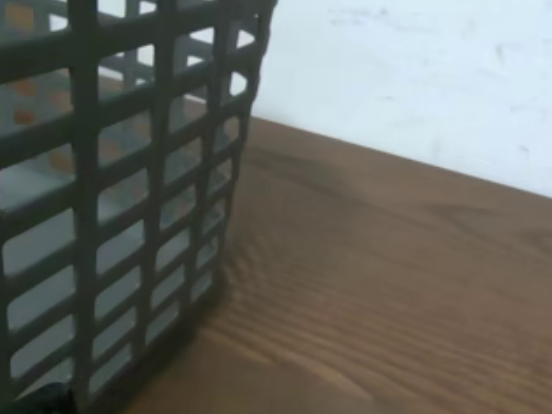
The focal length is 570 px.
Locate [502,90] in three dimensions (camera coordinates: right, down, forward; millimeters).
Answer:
(230, -119, 556)

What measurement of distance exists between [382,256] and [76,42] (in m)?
0.332

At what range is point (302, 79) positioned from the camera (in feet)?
2.090

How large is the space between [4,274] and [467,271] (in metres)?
0.358

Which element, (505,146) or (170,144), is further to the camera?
(505,146)

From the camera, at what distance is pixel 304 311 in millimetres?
383

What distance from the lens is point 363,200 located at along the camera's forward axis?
526 mm

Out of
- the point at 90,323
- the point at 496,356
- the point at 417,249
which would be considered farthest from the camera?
the point at 417,249

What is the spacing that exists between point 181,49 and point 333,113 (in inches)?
17.27

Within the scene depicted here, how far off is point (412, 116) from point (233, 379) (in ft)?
1.251

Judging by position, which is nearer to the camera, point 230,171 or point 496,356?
point 230,171

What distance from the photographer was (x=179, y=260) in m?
0.275

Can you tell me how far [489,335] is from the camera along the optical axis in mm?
378

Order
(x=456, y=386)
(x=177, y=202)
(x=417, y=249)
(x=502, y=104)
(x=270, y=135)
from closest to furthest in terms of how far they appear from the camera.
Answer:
(x=177, y=202) < (x=456, y=386) < (x=417, y=249) < (x=502, y=104) < (x=270, y=135)

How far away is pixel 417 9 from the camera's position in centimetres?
55.7

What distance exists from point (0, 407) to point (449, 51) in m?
0.503

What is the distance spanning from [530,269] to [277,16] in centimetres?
36.9

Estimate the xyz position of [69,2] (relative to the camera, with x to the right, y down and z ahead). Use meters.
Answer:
(-0.052, -0.052, 0.154)

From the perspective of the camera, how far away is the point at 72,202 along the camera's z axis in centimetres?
18.5

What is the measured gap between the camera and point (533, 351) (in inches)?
14.45

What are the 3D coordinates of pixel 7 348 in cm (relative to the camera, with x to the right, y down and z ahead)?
(-8.2, 4.4, 18.7)

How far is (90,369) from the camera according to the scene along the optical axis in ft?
0.787

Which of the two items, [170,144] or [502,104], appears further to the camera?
[502,104]
